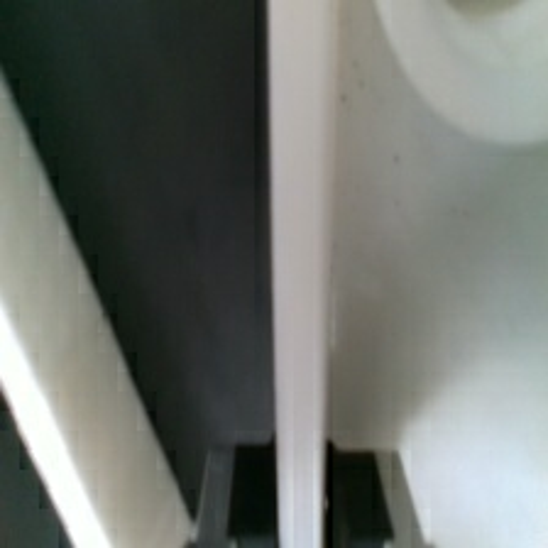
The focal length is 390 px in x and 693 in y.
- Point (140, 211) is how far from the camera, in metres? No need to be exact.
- 0.13 metres, roughly.
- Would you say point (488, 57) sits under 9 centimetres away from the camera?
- Yes
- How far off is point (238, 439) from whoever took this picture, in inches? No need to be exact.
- Maybe 6 inches.
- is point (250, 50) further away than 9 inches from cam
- No
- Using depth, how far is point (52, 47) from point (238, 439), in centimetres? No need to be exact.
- Best guess: 10 centimetres.
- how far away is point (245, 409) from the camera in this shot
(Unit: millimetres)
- Somewhere near 138 millimetres.
